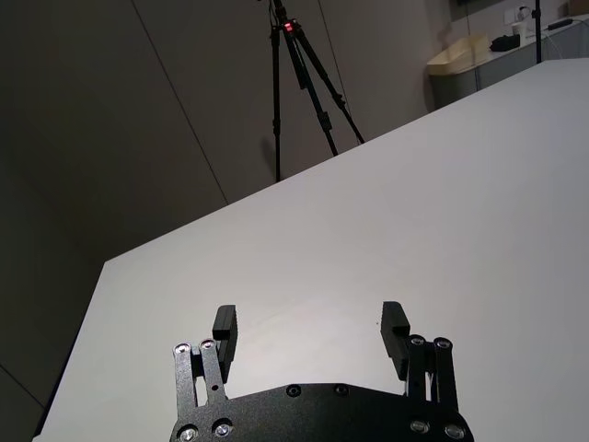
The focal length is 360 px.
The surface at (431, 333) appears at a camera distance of 322 mm.
